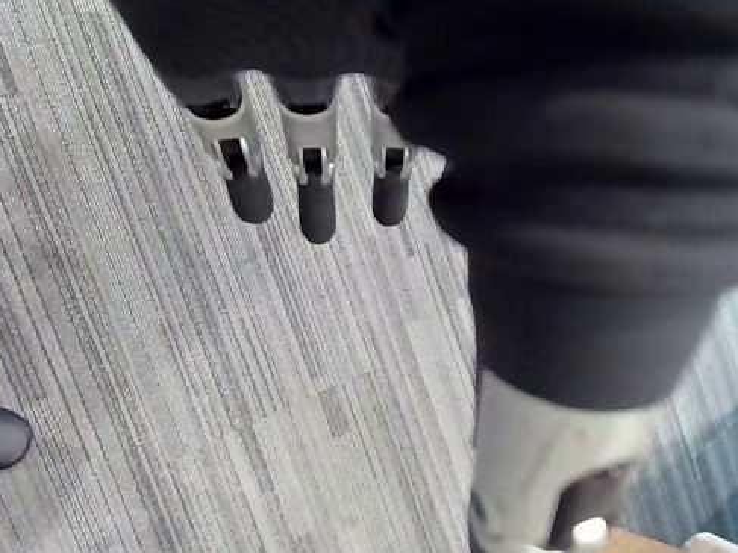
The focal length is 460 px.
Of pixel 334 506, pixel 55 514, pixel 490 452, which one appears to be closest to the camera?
pixel 490 452

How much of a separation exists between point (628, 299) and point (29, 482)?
0.61 metres

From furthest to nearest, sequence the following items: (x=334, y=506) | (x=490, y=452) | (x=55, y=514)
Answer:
1. (x=334, y=506)
2. (x=55, y=514)
3. (x=490, y=452)

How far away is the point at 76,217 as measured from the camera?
0.53m

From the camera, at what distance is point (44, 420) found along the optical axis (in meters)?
0.49

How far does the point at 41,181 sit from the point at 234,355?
294 mm

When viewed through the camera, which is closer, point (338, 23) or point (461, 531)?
point (338, 23)

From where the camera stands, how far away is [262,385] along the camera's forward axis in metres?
0.59

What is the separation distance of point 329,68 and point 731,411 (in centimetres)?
133.0

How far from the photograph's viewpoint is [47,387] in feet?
1.61

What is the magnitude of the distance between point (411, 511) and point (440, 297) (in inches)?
12.81

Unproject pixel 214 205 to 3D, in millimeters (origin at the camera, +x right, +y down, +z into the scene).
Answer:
(-203, -93, 600)

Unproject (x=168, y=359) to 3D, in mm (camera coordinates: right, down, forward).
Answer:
(-242, 101, 548)

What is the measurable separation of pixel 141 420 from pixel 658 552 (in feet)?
2.64

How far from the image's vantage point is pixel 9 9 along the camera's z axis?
20.72 inches

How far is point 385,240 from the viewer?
0.71m

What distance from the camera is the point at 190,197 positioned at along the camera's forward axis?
588 millimetres

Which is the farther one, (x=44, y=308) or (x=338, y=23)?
(x=44, y=308)

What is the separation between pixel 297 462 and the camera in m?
0.60

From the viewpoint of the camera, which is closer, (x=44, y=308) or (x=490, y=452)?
(x=490, y=452)

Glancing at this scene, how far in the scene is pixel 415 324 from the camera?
2.341 feet

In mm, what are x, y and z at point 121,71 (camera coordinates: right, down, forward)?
(-306, -252, 573)
